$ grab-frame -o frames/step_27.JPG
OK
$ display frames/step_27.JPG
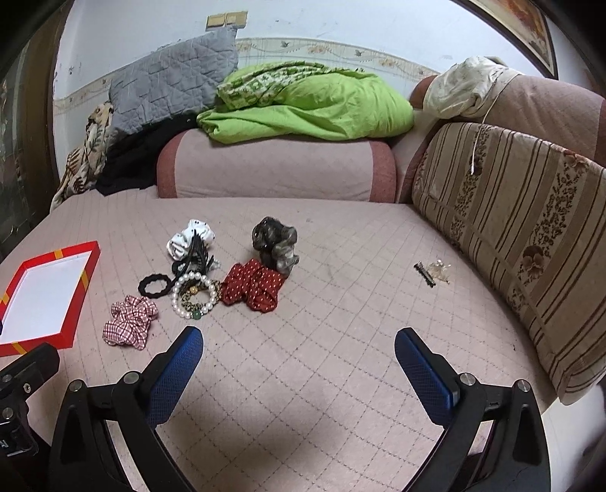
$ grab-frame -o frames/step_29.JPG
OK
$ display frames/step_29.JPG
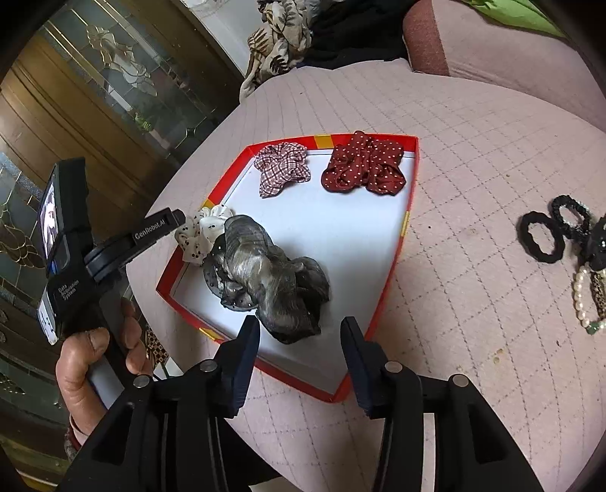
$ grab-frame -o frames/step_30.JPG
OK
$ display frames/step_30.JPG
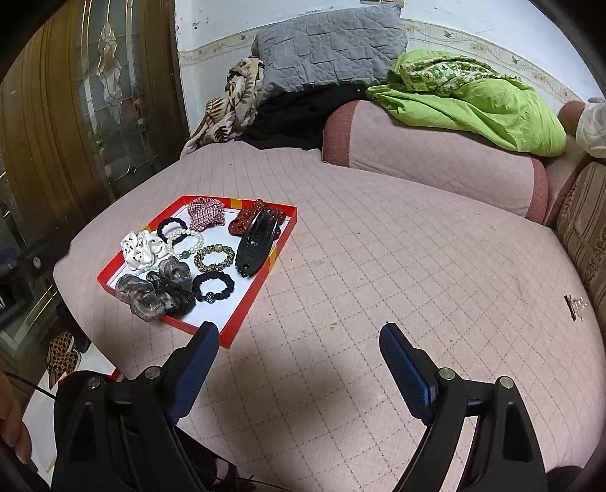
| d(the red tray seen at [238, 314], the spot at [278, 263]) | 11.2 cm |
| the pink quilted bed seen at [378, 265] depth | 33.0 cm |
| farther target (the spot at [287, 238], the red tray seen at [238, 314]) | The spot at [287, 238] |
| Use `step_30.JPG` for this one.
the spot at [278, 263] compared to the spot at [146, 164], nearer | The spot at [278, 263] |
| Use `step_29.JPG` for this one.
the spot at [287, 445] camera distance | 14.7 cm |
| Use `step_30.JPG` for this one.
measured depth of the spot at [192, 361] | 7.8 cm |
